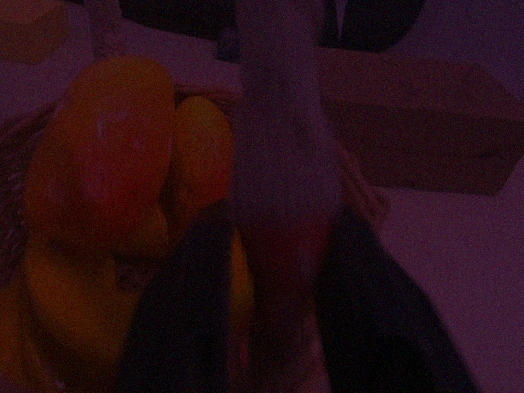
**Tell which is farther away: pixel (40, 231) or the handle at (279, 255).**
pixel (40, 231)

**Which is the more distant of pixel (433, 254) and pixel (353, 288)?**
pixel (433, 254)

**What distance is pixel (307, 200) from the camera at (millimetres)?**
73 millimeters

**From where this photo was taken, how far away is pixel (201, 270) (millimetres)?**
64 millimeters

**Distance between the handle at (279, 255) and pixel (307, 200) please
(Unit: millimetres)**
12 millimeters

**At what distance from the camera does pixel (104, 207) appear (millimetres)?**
151 millimeters

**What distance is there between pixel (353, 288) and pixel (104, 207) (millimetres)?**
115 millimeters

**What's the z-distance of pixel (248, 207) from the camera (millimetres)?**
74 millimeters

